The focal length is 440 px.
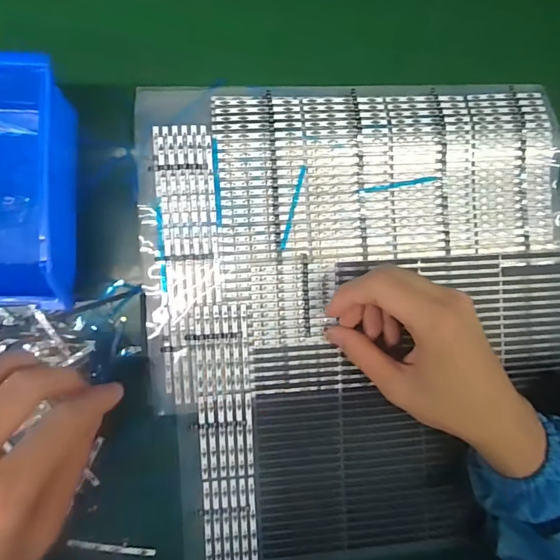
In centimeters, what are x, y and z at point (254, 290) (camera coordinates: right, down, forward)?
(-1.8, 0.7, 31.2)

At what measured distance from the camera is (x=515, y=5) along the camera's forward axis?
393 mm

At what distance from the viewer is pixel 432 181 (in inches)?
12.74

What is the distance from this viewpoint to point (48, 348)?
297 mm

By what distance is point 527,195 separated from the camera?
1.097 ft

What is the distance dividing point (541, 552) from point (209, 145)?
35.4 cm

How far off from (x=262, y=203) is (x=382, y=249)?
9.4cm

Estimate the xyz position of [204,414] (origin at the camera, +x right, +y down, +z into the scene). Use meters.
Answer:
(-0.053, 0.094, 0.315)

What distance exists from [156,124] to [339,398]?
235 mm

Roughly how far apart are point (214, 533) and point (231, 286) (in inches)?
6.97

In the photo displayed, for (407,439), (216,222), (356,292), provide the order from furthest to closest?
(407,439) → (216,222) → (356,292)

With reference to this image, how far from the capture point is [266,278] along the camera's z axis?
1.025ft

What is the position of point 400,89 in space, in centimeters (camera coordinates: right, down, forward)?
(9.0, -14.3, 32.5)

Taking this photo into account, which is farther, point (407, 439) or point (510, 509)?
point (407, 439)

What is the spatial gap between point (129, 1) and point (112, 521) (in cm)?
37.9

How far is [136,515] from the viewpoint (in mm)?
323

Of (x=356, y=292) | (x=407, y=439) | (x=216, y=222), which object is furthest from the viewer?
(x=407, y=439)

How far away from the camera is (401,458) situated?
1.118 ft

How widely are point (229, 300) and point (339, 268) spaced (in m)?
0.083

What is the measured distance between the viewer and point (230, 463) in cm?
32.2

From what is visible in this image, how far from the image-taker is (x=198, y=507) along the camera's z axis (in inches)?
12.67

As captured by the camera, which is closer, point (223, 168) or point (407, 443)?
point (223, 168)

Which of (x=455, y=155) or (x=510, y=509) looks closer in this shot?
(x=510, y=509)
